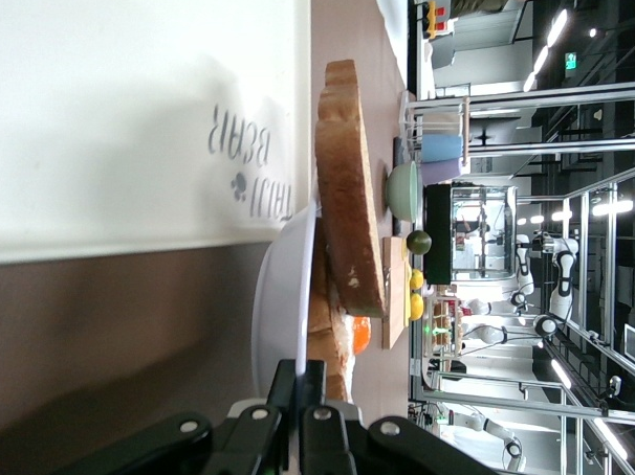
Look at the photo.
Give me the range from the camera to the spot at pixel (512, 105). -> Around 120.1 centimetres.
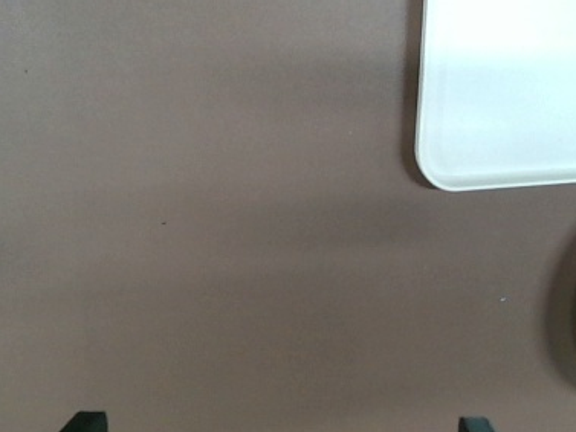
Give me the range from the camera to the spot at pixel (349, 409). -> Around 47.7 centimetres.
